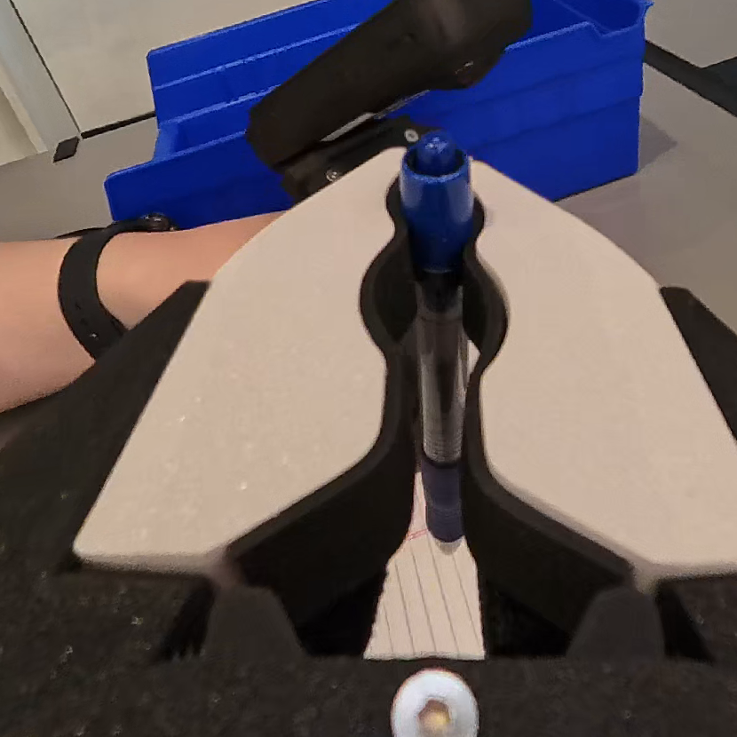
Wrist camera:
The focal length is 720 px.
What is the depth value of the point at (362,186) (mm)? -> 110 mm
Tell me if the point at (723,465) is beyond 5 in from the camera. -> no
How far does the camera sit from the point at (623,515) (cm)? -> 6.8 cm
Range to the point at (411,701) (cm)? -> 5.6 cm
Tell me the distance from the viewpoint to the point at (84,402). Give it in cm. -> 8.2 cm
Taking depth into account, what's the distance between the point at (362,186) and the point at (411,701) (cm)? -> 7.5 cm
